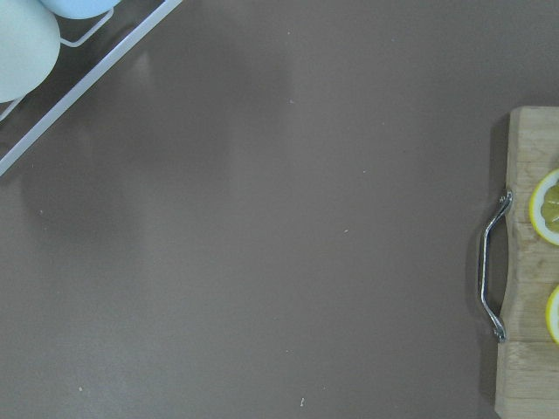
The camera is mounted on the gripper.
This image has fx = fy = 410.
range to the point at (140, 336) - 13.3 inches
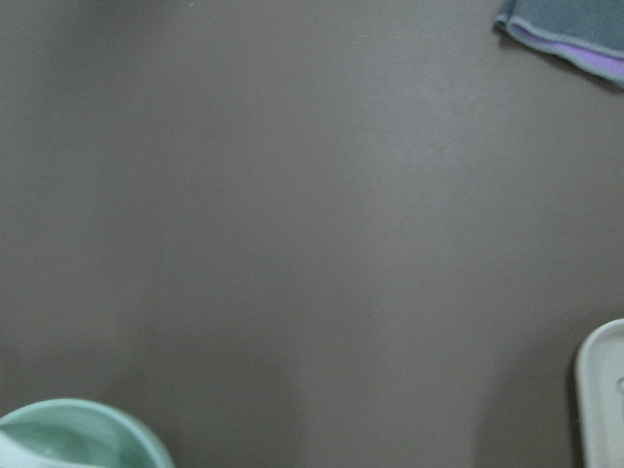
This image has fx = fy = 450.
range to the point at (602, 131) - 13.2 inches
